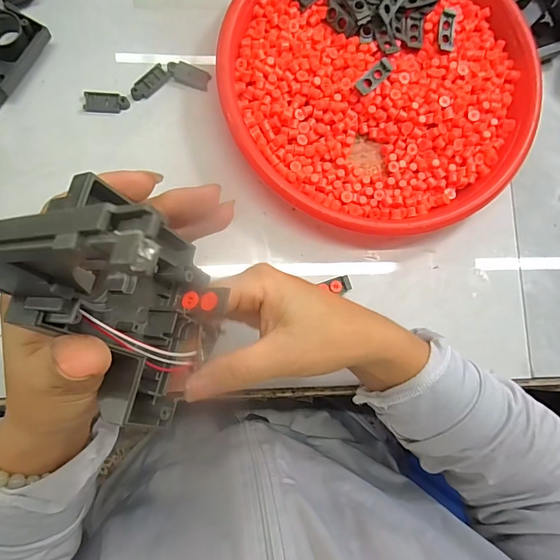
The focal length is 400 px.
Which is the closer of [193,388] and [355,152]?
[193,388]

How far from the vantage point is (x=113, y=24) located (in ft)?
1.092

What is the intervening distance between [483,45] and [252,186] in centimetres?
22.7

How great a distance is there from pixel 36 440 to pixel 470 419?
0.816ft

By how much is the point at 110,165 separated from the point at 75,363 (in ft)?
0.807

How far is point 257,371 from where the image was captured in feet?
0.648

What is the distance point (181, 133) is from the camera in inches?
12.93

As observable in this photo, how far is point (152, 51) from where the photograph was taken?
1.098 ft

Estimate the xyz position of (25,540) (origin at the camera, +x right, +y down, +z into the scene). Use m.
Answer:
(-0.146, 0.149, 0.214)

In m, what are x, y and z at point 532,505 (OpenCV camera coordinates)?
(0.161, 0.145, 0.267)

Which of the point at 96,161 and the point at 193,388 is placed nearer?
the point at 193,388

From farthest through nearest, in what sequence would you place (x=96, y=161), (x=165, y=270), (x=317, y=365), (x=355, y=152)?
1. (x=355, y=152)
2. (x=96, y=161)
3. (x=317, y=365)
4. (x=165, y=270)

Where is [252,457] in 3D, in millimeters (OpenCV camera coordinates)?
(-19, 118, 260)

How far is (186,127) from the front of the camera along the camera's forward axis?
12.95 inches

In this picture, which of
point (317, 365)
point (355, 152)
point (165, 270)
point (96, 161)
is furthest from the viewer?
point (355, 152)

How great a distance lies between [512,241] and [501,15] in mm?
186

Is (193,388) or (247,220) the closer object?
(193,388)

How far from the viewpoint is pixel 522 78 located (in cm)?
35.1

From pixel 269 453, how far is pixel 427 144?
10.65 inches

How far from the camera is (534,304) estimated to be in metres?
0.353

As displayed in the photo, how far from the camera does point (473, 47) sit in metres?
0.353

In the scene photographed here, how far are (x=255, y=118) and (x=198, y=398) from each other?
22.1cm

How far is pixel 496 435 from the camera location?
0.263 m
